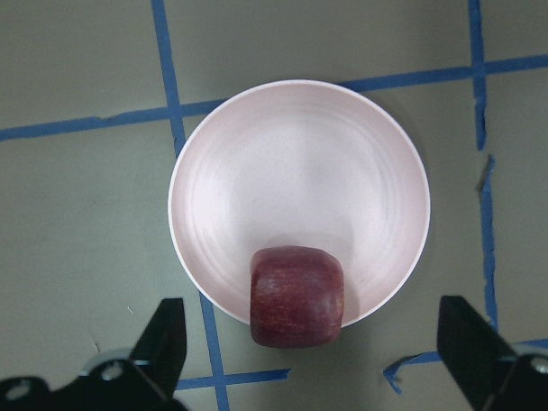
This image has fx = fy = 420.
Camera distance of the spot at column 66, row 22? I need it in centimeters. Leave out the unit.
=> 33.3
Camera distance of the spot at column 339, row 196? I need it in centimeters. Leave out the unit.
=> 34.2
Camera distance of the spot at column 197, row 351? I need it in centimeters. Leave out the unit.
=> 37.5
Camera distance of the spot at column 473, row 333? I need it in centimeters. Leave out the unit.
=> 11.6
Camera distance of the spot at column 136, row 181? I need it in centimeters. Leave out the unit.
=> 35.2
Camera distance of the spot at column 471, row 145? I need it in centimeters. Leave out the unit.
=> 33.4
